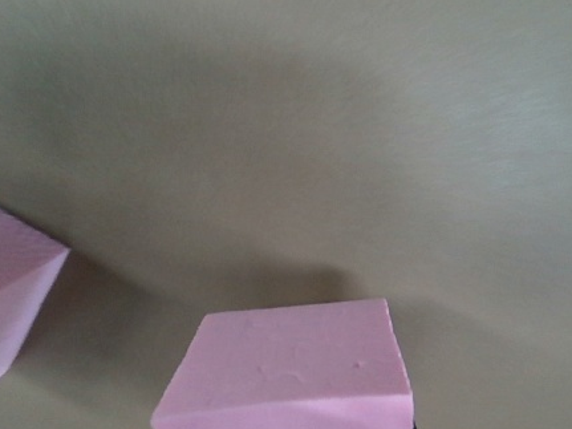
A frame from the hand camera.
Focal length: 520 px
Farther one, the surface at (215, 246) or the pink block seen at (291, 412)? Between the surface at (215, 246) and the pink block seen at (291, 412), the more distant from the lens is the surface at (215, 246).
From the pink block seen at (291, 412), how far is the surface at (154, 162)? Taking depth into account, the pink block seen at (291, 412) and the surface at (154, 162) are 11.6cm apart.
Depth reading at the surface at (120, 335)? The surface at (120, 335) has a depth from the camera of 21.3cm.
